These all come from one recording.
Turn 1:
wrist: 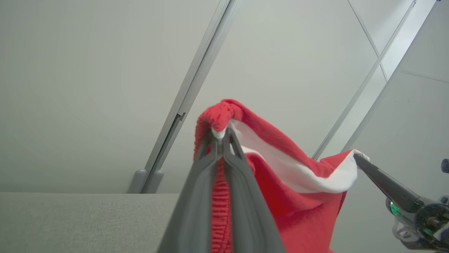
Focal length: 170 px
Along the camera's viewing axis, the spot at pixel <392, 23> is 44.7 inches out.
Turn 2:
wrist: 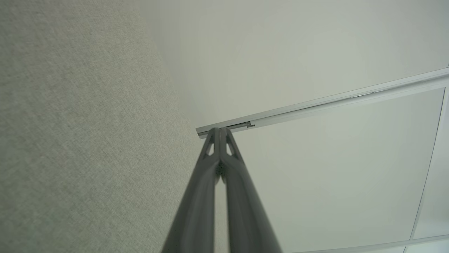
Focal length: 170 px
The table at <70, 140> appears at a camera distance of 5.8 inches.
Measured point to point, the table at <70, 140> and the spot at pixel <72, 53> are 3.5 inches apart.
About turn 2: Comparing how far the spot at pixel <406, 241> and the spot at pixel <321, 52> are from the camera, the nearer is the spot at pixel <321, 52>.
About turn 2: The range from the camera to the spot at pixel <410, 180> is 35.0 inches.
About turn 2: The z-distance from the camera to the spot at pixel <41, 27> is 5.7 inches.
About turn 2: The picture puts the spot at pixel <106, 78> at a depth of 8.0 inches.
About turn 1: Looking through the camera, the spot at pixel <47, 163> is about 19.1 inches away.
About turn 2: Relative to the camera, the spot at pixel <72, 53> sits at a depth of 6.6 inches.
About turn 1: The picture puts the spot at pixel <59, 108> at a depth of 17.8 inches.
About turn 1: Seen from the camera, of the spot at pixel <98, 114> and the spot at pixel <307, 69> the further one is the spot at pixel <307, 69>.
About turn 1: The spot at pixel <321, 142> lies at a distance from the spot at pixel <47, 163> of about 57.7 inches.
